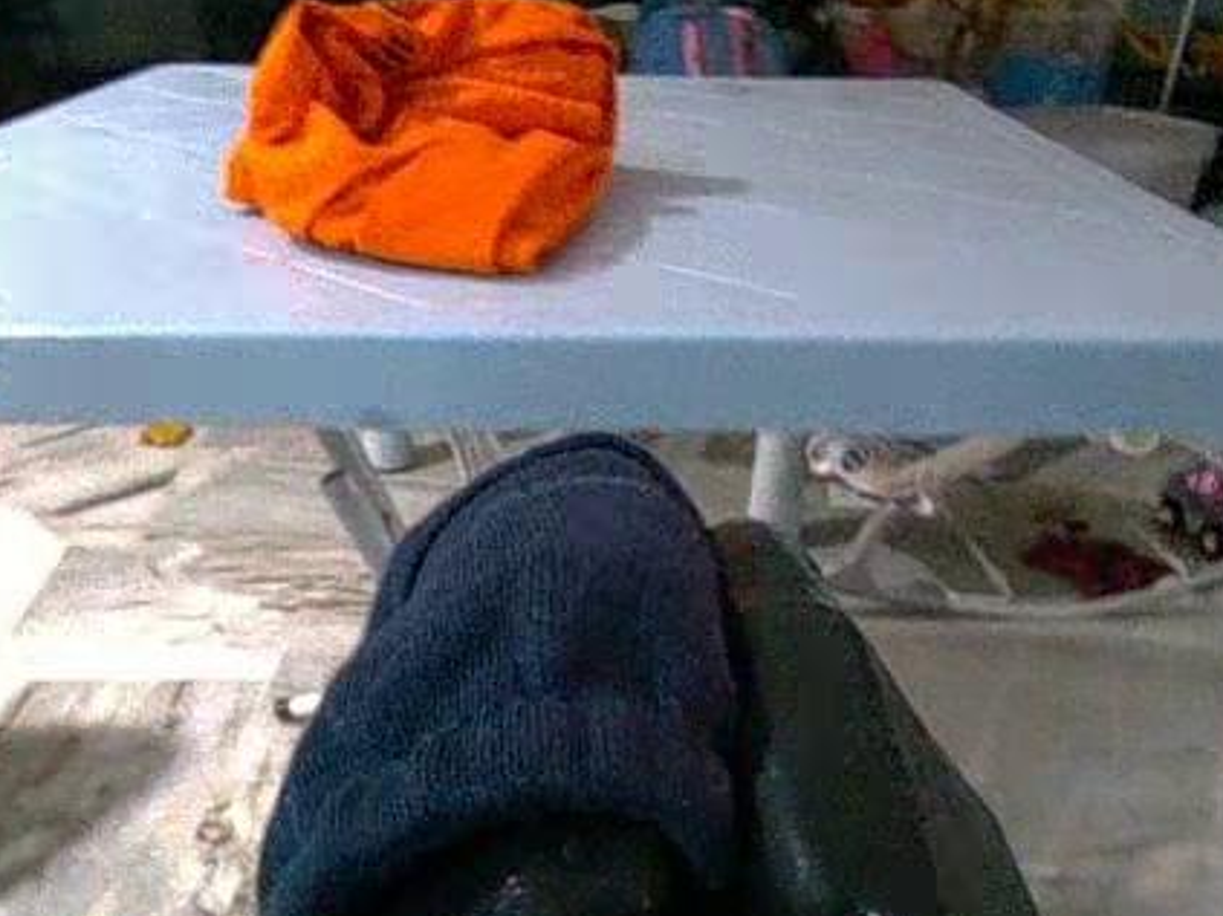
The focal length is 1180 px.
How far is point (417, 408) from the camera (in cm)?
48.7
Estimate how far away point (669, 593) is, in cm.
7.1
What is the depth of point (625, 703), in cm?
6.4
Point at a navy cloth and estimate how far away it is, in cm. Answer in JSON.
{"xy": [539, 671], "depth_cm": 6.5}
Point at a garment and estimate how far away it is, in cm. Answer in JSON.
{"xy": [435, 131], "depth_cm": 56.6}
